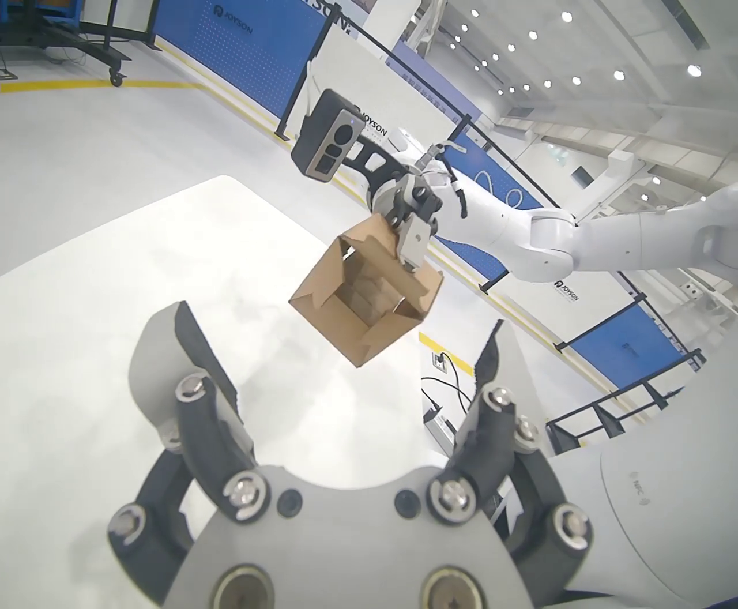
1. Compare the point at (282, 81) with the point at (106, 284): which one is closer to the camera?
point at (106, 284)
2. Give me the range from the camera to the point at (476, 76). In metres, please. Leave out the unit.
5.02
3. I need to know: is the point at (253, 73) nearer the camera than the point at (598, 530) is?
Nope
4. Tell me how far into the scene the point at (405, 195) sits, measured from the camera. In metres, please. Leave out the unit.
0.23
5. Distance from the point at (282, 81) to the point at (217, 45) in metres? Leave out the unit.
0.70
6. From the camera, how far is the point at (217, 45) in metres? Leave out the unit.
2.41
